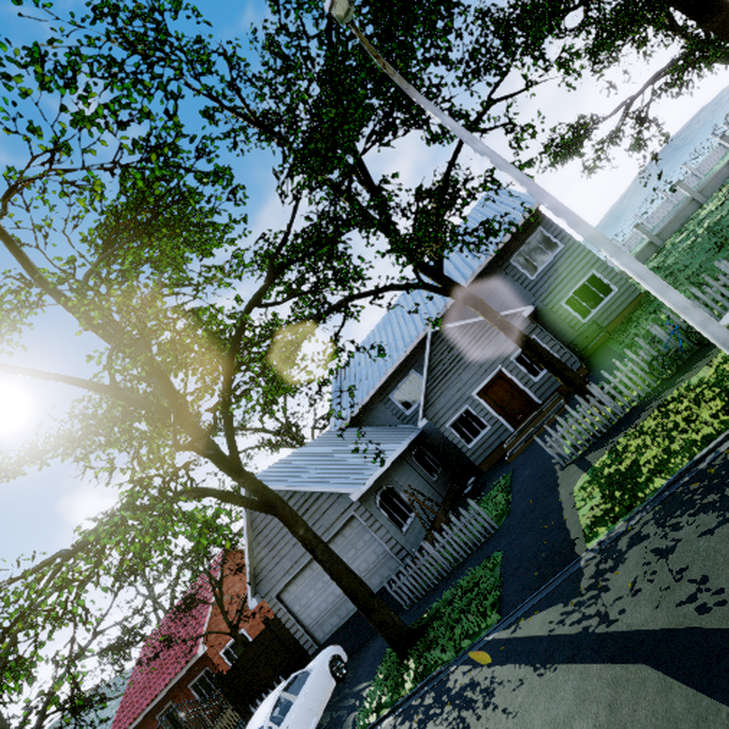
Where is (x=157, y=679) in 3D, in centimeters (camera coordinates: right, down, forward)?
(-1127, 1717, 2678)

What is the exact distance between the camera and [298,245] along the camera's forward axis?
15627mm

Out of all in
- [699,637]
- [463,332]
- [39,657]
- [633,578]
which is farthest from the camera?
[463,332]

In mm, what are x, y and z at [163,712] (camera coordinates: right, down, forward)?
(-10893, 18887, 26741)

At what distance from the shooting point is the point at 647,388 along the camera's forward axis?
1106 centimetres

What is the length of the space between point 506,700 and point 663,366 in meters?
7.85

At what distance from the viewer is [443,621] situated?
10.8 metres

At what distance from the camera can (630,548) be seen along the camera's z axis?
7063 millimetres

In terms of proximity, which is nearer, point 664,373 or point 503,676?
point 503,676

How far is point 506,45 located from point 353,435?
1714 cm

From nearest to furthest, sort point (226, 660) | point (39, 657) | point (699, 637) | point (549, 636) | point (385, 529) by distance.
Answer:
1. point (699, 637)
2. point (549, 636)
3. point (39, 657)
4. point (385, 529)
5. point (226, 660)

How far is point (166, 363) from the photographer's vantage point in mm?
10845

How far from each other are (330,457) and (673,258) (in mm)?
18487

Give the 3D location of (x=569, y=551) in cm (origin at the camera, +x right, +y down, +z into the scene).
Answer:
(382, 343, 861)

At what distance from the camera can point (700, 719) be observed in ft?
13.6

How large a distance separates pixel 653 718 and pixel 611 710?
59 centimetres

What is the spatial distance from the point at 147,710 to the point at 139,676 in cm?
448

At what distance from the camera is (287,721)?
39.9ft

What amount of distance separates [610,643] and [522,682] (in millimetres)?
1656

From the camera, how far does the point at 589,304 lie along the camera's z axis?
20.1 metres

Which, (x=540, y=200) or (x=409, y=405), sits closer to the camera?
(x=540, y=200)

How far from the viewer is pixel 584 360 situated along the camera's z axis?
1956 cm
